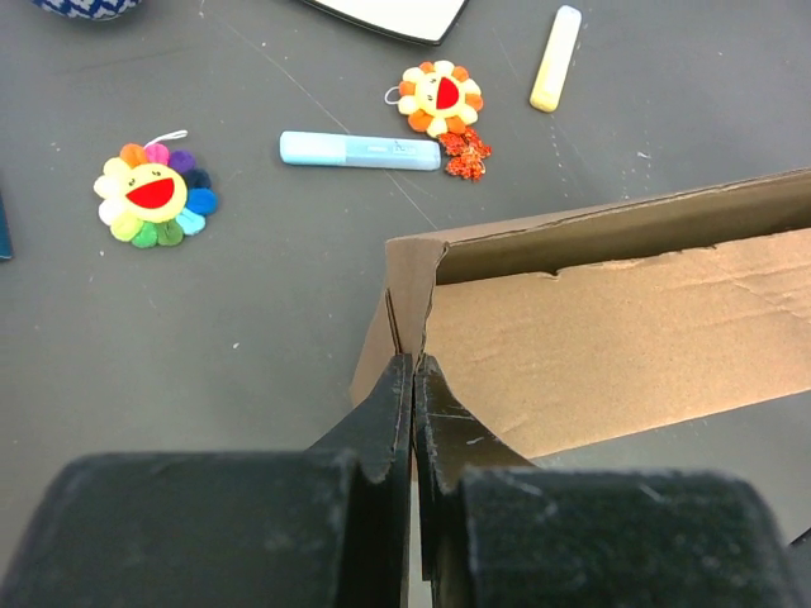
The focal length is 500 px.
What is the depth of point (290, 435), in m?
0.309
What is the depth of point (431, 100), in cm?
38.2
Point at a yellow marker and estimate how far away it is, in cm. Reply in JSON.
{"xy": [545, 98], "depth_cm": 41.3}
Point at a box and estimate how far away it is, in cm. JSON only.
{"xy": [587, 326], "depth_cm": 18.9}
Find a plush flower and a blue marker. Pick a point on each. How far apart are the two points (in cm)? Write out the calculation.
Plush flower: pixel (156, 193), depth ≈ 31.9 cm
Blue marker: pixel (299, 148), depth ≈ 35.0 cm
Offset in the image plane ≈ 9.4 cm
Depth offset = 35.0 - 31.9 = 3.1 cm
Distance = √(offset in the image plane² + depth offset²) = √(9.4² + 3.1²) = 9.9 cm
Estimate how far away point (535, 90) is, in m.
0.417
